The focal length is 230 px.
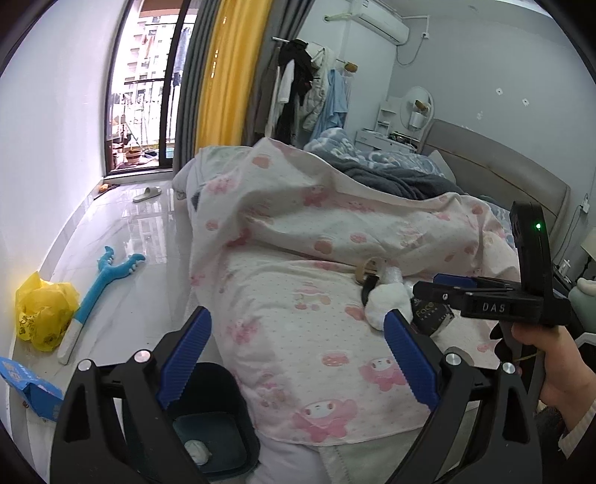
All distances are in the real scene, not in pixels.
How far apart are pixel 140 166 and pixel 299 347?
2.442 metres

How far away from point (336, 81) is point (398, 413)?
2235 mm

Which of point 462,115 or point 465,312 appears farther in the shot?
point 462,115

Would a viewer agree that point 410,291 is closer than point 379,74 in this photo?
Yes

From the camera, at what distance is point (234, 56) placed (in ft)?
4.319

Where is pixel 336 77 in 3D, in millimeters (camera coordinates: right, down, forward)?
(358, -1512, 1624)

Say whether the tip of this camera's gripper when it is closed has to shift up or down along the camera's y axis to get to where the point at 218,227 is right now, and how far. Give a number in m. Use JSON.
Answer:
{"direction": "up", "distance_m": 0.066}

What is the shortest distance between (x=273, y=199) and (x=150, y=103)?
2967mm

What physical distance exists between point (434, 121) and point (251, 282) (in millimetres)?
2408

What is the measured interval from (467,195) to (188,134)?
1.850 m

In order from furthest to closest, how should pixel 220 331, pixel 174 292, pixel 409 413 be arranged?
1. pixel 174 292
2. pixel 220 331
3. pixel 409 413

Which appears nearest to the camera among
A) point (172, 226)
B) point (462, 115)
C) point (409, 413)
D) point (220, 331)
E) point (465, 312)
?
point (465, 312)

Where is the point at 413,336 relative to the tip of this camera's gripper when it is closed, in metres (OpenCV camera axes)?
(0.053, 0.006, -0.042)

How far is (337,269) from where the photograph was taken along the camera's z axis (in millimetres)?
382

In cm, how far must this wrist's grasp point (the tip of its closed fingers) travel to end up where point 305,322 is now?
16.4

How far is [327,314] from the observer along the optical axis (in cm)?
29.1

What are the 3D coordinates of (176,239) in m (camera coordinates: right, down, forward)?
(-0.631, -0.036, 1.092)

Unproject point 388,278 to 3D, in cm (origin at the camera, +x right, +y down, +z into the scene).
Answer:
(15.5, 5.3, 35.9)

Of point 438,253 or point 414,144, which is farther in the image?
point 414,144

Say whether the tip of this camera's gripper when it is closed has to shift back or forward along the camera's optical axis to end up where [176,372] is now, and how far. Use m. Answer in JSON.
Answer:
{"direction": "back", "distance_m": 0.055}

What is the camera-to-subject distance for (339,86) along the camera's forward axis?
1687 millimetres

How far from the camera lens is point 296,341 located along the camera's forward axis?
25.6 centimetres

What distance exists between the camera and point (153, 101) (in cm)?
202.0

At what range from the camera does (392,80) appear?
208.5 centimetres

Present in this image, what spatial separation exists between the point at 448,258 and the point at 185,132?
1.883 meters

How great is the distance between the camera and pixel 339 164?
18.13 inches

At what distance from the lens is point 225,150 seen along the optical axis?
1.005 metres
